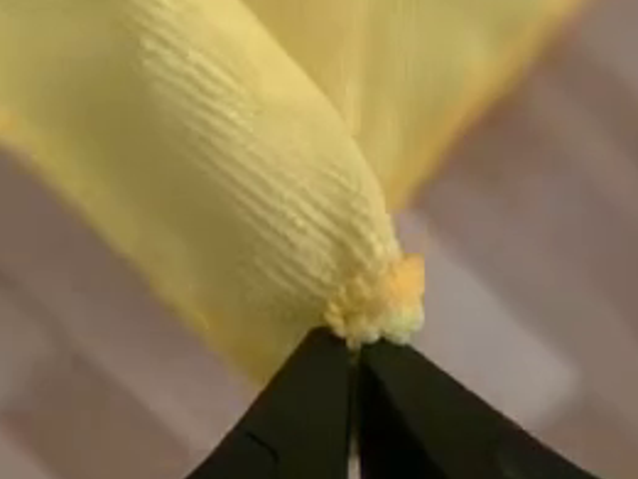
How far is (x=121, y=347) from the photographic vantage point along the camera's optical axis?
214 mm

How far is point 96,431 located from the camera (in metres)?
0.22

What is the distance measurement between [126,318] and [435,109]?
0.10 m

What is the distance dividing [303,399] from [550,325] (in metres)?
0.13

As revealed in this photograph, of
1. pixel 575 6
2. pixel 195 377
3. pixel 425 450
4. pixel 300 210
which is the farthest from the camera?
pixel 195 377

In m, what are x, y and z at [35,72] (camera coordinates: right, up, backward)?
(-0.053, 0.031, -0.145)

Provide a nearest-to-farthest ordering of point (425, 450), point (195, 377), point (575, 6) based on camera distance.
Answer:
point (425, 450) < point (575, 6) < point (195, 377)

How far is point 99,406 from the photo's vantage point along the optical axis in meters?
0.22

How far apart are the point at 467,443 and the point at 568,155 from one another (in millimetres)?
124

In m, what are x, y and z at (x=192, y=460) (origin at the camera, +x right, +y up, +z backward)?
(-0.036, -0.062, -0.223)

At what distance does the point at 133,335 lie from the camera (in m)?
0.21

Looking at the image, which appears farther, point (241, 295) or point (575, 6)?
point (575, 6)

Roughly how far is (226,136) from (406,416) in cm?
6.8

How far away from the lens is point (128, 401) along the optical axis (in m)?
0.22

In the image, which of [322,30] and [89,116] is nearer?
[89,116]

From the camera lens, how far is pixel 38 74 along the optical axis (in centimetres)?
14.5

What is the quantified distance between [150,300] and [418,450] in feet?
0.48

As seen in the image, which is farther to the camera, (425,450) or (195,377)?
(195,377)

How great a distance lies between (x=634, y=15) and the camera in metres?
0.17

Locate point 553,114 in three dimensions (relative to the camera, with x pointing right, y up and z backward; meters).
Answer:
(0.052, 0.028, -0.180)

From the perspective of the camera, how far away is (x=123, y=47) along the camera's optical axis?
138mm

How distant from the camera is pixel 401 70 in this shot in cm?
17.5

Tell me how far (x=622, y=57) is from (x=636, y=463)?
0.10m
